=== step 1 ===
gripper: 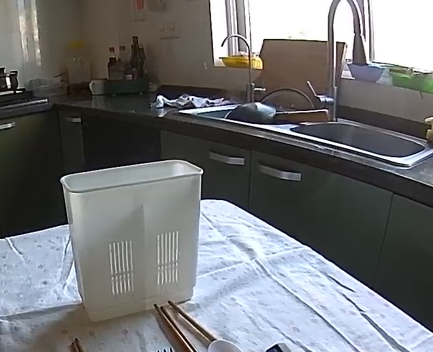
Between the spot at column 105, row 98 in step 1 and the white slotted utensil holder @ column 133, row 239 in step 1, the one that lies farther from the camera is the spot at column 105, row 98 in step 1.
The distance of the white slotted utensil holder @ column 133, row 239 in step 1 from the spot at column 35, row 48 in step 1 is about 2358mm.
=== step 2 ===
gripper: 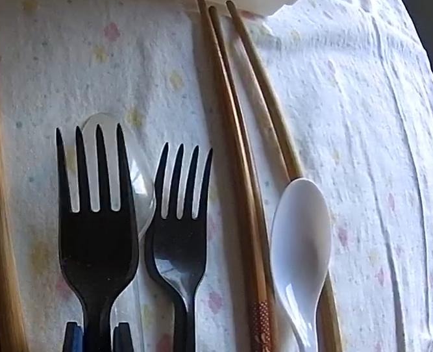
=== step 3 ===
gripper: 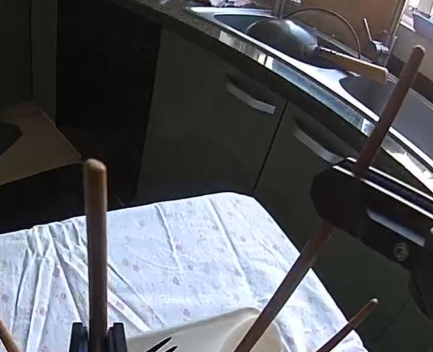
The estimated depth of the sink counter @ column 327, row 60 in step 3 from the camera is 918mm.
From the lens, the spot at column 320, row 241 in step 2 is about 180mm away.
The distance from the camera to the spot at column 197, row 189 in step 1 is 427mm.
